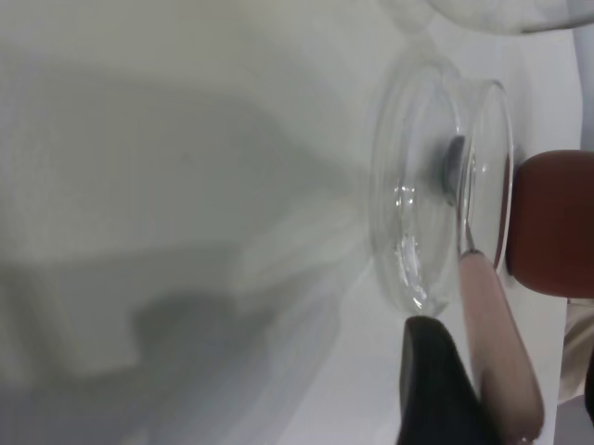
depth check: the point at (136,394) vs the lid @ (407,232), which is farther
The lid @ (407,232)
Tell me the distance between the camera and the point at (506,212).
Approx. 34.5 centimetres
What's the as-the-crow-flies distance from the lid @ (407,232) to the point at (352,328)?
Approx. 5.0 centimetres
